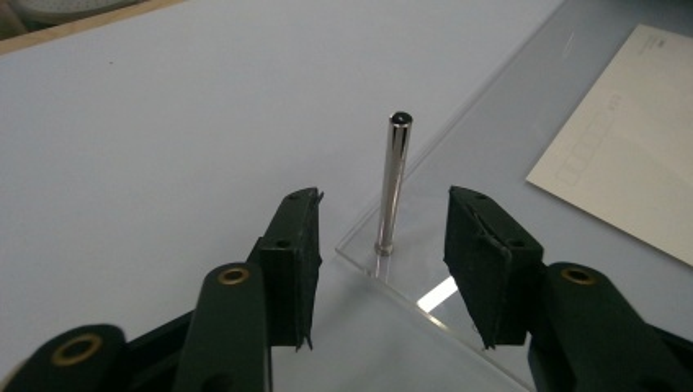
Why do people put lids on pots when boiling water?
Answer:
A lid traps heat and steam, so the water boils faster.
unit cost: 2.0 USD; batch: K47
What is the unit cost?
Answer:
The unit cost is 2.0 USD.
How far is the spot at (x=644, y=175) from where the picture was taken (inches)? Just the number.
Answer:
6.4
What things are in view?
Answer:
A clear plate with a shiny metal post, a cream card, a white surface and two dark gripper fingers are in view.
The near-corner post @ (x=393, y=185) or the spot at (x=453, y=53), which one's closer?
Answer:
near-corner post @ (x=393, y=185)
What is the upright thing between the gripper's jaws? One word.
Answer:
Post
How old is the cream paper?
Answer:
I can't tell the paper's age from the photo.
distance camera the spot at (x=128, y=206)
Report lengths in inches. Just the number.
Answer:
6.4
